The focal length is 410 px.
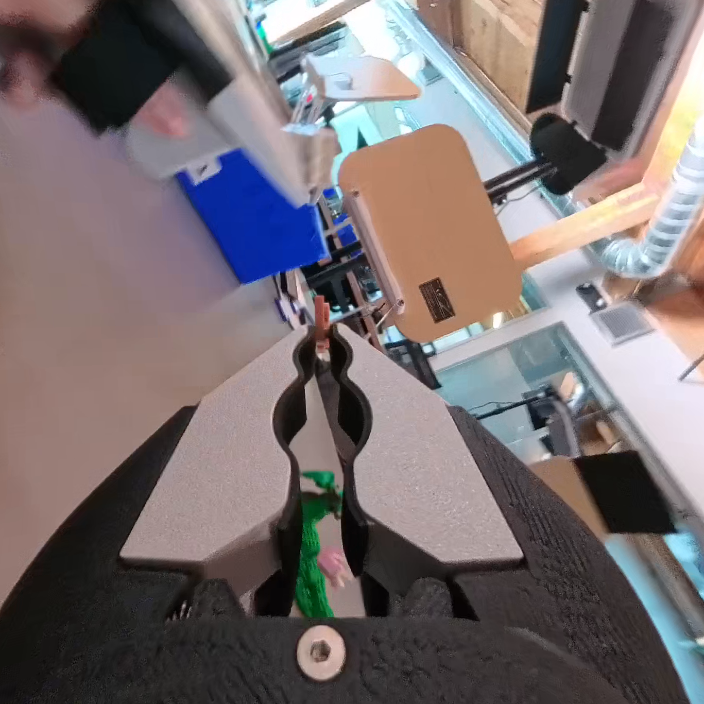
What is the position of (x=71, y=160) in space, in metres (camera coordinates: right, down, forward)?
(-0.164, -0.109, 0.233)

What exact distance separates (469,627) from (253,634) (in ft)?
0.089

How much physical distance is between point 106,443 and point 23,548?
2.19 inches

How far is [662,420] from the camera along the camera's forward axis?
359.7cm

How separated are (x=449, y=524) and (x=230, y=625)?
38 millimetres

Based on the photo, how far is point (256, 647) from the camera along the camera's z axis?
0.049 m

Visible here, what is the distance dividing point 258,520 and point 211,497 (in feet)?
0.033

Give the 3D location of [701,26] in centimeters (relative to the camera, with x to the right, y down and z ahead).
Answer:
(178.6, -166.7, 235.3)

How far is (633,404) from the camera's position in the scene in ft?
12.212

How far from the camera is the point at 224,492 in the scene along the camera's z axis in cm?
7.3

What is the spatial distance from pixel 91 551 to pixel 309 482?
36.3cm

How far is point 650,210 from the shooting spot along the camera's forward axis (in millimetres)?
3105

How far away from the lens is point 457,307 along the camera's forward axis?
715 millimetres

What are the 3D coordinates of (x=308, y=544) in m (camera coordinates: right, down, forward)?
(-0.036, 0.149, 0.310)

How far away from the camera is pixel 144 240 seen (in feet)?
0.926

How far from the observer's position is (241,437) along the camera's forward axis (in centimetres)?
8.6

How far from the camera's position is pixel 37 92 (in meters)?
0.151
